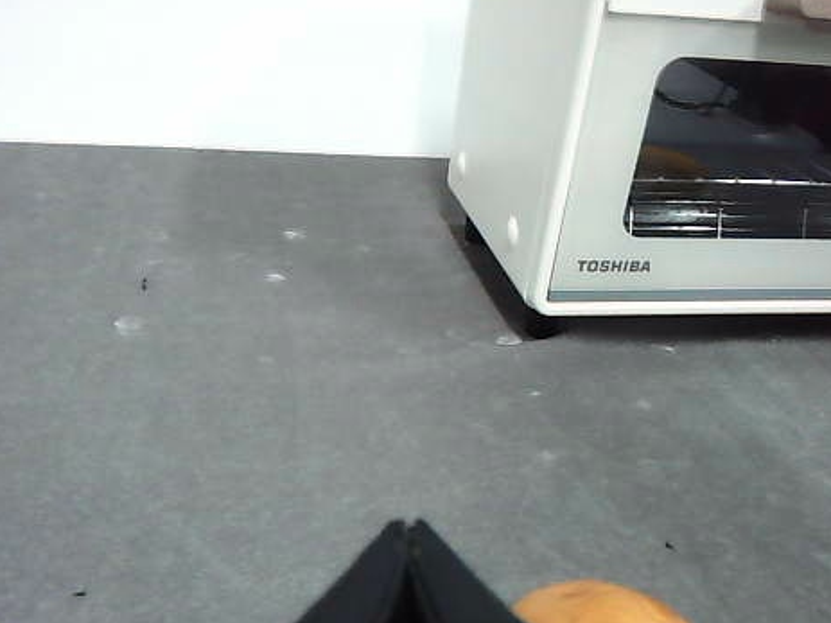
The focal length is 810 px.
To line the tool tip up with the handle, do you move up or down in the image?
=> up
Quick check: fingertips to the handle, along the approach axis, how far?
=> approximately 28.0 centimetres
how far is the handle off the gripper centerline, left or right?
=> 17.3 centimetres right
